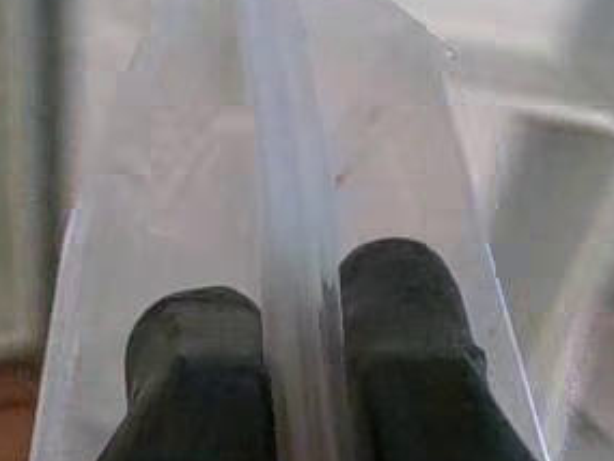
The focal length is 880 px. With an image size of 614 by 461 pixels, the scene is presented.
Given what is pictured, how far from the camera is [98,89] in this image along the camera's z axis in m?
0.48

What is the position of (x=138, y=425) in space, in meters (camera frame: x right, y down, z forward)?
(-0.014, 0.016, 0.069)

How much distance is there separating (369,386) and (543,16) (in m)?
0.46

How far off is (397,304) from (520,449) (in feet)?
0.07

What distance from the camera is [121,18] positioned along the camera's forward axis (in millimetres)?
462

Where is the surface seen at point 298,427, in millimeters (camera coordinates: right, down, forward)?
(-1, 18, 77)

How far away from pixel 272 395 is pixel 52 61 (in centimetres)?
55.1

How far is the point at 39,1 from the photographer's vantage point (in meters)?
0.57

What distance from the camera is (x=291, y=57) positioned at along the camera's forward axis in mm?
117

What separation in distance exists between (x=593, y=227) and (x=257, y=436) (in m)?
0.49

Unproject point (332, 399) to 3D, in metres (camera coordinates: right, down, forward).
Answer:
(0.002, 0.015, 0.079)

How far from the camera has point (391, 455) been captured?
0.07 metres

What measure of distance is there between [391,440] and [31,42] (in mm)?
571

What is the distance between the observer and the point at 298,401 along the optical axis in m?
0.08

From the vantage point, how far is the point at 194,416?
0.07m

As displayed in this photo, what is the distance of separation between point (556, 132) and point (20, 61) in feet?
1.19

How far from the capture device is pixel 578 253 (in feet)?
1.79

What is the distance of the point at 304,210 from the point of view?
0.327ft
